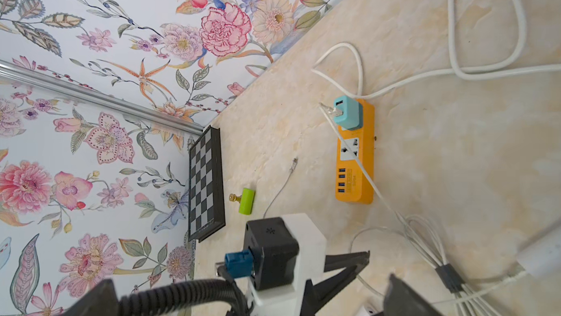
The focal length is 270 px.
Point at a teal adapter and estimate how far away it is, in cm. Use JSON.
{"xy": [350, 119], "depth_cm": 41.8}
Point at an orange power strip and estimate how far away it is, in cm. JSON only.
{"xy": [353, 187], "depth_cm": 42.1}
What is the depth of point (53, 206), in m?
0.737
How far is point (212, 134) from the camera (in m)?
0.894
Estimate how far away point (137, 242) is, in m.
0.831
